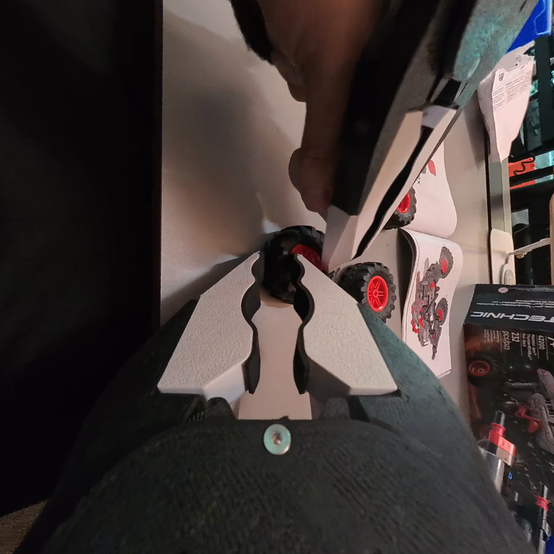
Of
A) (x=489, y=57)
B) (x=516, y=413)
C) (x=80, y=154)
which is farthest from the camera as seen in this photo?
(x=516, y=413)

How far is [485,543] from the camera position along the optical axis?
37mm

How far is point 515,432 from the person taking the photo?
319 millimetres

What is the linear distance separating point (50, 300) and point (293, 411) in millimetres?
160

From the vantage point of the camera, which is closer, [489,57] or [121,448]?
[121,448]

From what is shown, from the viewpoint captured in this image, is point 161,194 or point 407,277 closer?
point 161,194

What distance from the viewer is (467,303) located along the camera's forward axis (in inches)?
14.87

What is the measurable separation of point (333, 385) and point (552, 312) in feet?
1.388

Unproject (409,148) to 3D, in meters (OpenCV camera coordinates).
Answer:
(0.056, -0.054, 0.098)

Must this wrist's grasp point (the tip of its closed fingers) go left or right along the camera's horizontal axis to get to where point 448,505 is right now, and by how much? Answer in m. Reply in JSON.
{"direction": "right", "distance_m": 0.030}

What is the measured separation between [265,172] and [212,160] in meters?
0.038

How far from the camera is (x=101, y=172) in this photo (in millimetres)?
115

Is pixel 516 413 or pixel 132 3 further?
pixel 516 413

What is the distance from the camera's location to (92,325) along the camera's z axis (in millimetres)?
111

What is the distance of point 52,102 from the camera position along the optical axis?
0.346 ft

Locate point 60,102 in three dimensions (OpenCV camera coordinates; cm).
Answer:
(-10.0, -8.0, 10.7)

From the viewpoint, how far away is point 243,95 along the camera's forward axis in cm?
16.0

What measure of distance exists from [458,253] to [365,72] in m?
0.329

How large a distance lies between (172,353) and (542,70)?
89.13 inches

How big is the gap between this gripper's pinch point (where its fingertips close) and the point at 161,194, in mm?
75

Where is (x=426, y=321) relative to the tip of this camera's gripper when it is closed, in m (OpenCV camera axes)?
(0.188, 0.070, 0.140)

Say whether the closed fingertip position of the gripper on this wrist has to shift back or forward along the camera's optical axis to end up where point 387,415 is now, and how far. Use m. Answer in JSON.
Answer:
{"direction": "back", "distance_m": 0.095}

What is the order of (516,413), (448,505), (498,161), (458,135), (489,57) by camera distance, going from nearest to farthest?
(448,505), (489,57), (516,413), (458,135), (498,161)

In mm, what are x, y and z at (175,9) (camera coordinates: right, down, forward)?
(-60, -158, 137)

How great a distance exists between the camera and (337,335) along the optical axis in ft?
0.260

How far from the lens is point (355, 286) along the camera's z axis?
18.9 cm

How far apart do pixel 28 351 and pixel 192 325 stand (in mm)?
79
